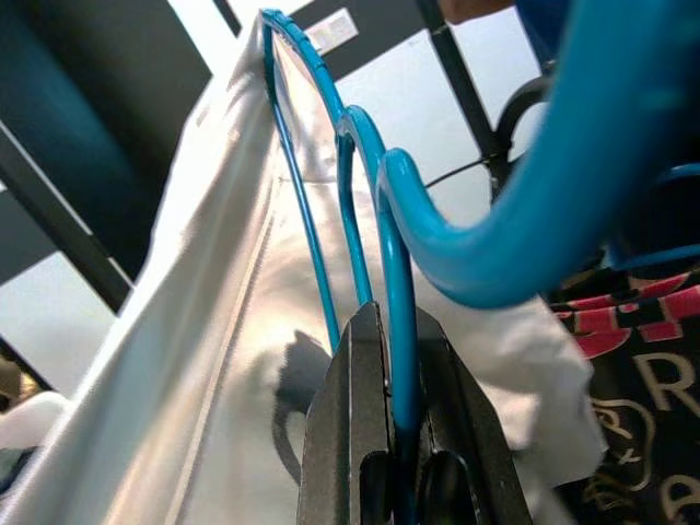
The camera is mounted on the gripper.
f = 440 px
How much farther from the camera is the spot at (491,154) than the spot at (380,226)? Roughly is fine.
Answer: The depth of the spot at (491,154) exceeds that of the spot at (380,226) by 16 inches.
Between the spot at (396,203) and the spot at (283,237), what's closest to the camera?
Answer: The nearer to the camera, of the spot at (396,203) and the spot at (283,237), is the spot at (396,203).
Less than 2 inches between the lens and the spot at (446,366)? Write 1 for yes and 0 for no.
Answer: 0
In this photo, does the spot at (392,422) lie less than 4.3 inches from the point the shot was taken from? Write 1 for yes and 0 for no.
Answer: 1
